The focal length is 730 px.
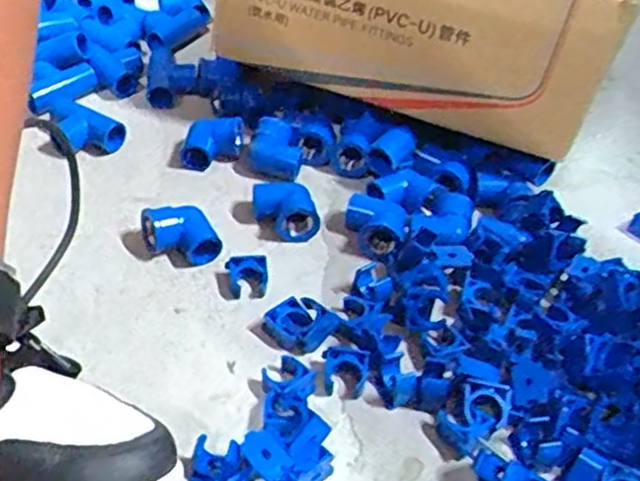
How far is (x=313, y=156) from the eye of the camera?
0.609 metres

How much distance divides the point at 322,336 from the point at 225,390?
7.4 centimetres

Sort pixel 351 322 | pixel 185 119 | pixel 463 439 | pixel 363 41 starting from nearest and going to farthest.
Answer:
1. pixel 463 439
2. pixel 351 322
3. pixel 363 41
4. pixel 185 119

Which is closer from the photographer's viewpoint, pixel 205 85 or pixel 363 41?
pixel 363 41

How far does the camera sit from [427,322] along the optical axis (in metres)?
0.483

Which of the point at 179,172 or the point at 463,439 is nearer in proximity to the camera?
the point at 463,439

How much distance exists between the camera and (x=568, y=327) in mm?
471

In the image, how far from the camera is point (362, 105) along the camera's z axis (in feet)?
1.929

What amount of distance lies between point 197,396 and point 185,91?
319 mm

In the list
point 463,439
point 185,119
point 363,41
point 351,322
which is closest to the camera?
point 463,439

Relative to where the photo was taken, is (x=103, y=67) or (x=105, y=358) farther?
(x=103, y=67)

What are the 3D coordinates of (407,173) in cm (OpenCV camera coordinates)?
(6.8, -5.2, 57.2)

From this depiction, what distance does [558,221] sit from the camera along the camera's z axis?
533 millimetres

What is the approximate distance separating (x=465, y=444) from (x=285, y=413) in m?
0.105

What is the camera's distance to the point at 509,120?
567 mm

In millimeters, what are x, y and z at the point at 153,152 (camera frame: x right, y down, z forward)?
(-138, -73, 604)

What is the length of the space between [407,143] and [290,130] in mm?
97

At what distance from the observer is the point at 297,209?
532 millimetres

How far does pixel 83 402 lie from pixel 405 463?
182mm

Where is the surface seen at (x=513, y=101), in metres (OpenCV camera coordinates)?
(0.144, -0.104, 0.551)

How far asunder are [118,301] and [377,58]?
0.264 m

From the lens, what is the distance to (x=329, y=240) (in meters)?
0.550

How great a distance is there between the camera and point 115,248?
52.3cm
